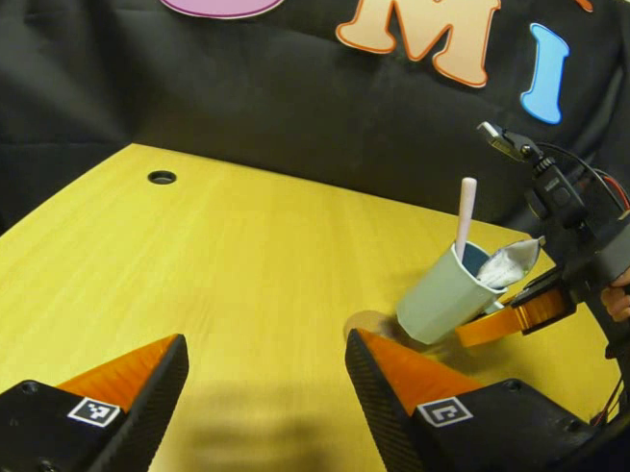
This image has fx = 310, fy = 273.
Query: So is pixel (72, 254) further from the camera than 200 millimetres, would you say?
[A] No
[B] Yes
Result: [B] Yes
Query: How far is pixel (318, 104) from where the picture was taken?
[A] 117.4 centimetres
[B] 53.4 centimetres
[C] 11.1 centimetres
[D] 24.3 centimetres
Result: [B] 53.4 centimetres
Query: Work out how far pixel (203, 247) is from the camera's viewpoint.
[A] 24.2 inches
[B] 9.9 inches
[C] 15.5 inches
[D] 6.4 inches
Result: [C] 15.5 inches
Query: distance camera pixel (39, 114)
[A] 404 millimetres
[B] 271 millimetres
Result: [A] 404 millimetres
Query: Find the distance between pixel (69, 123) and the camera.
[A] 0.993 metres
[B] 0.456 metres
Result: [B] 0.456 metres
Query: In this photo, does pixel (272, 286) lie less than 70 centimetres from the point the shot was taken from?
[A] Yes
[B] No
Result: [A] Yes
